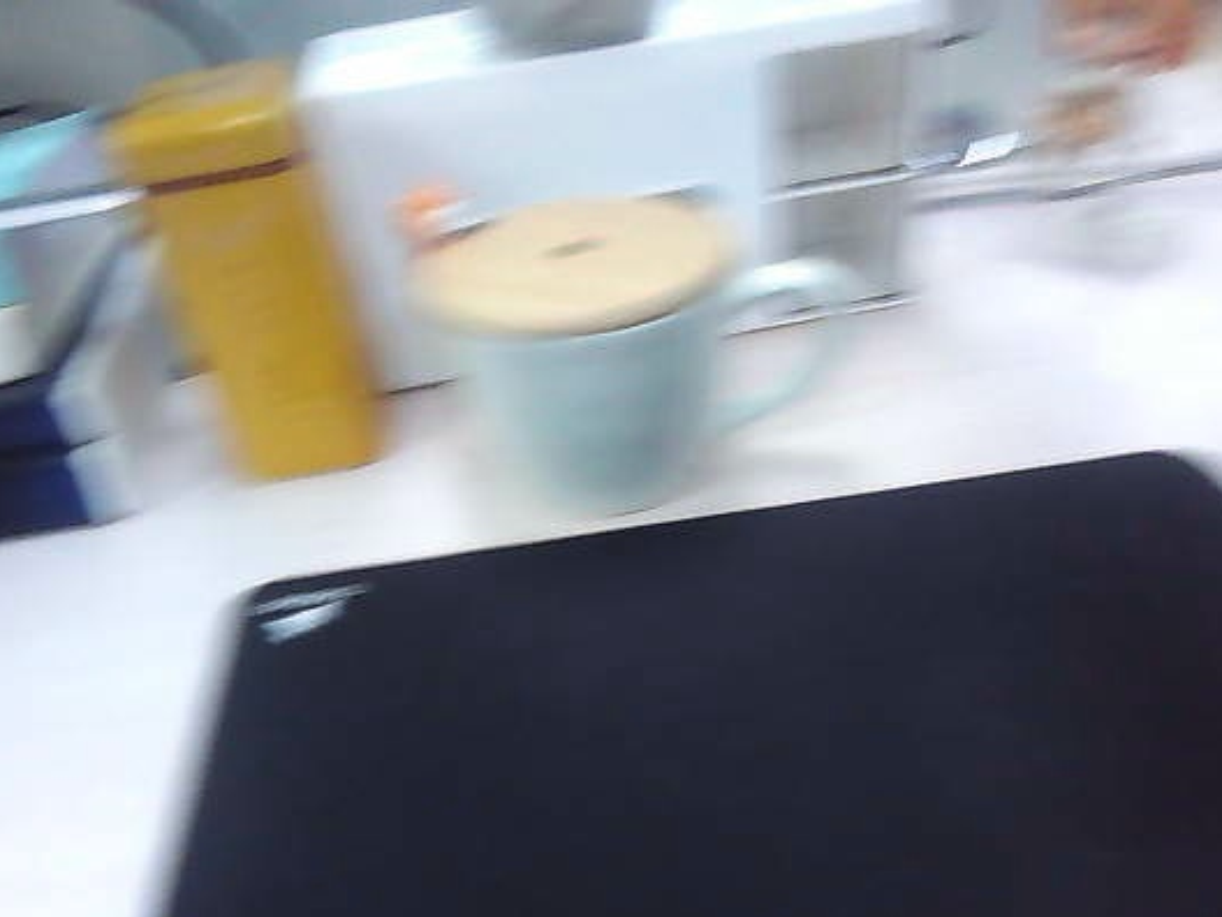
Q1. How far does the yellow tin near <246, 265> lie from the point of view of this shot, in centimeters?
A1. ~34.4 cm

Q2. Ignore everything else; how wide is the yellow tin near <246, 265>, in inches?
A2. ~2.3 in

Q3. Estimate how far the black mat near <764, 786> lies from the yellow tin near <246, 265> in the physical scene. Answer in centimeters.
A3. ~23.1 cm

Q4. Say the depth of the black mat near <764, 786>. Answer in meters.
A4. ~0.250 m

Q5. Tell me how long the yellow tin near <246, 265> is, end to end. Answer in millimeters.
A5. ~142 mm

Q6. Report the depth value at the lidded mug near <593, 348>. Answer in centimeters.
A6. ~30.1 cm

